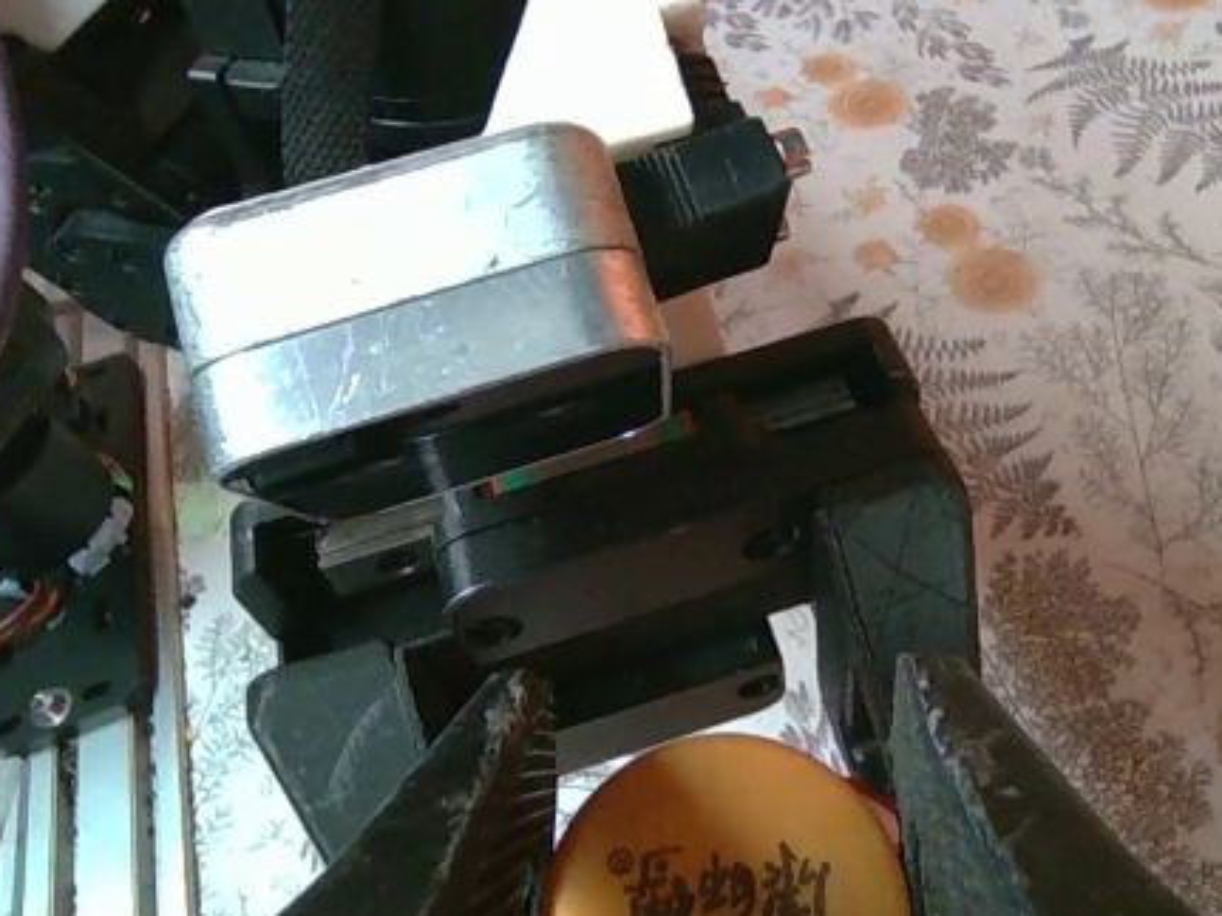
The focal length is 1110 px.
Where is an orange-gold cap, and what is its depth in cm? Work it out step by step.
Pixel: (727, 880)
Opposite edges: (551, 877), (903, 877)
Size in pixels = 903 - 551 = 352 px
True size ~ 2.6 cm
Distance from the camera = focal length * true size / size in pixels = 1110 * 2.6 / 352 = 8.2 cm
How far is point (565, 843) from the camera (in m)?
0.084
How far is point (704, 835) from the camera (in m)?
0.083
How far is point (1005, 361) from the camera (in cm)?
47.9
